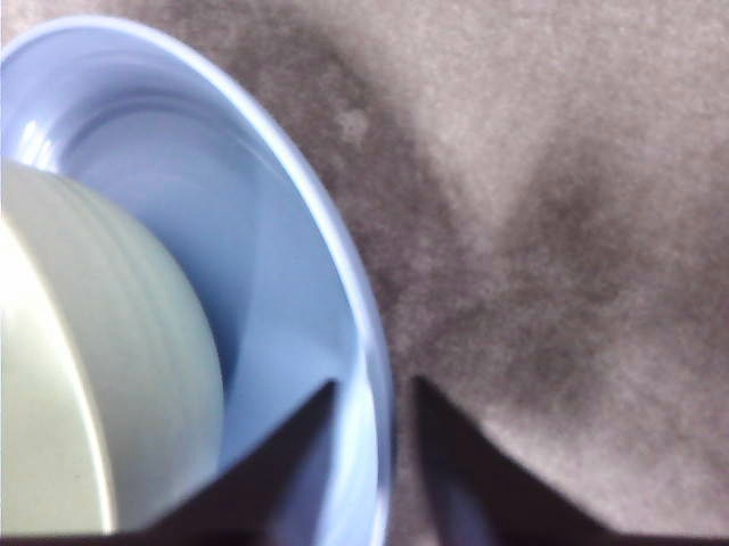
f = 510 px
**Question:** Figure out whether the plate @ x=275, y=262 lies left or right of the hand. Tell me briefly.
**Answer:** Horizontally, the plate @ x=275, y=262 is offset from the gripper to the left.

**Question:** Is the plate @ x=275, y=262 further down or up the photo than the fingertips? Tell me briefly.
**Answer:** In the photo, the plate @ x=275, y=262 appears further up.

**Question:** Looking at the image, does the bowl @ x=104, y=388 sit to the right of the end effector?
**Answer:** no

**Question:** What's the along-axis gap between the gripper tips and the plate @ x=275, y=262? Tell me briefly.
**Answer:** The gripper's remaining advance to be level with the plate @ x=275, y=262 is 25 mm.

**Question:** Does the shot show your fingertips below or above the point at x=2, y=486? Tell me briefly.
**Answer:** The fingertips appear above the point at x=2, y=486 in the shot.

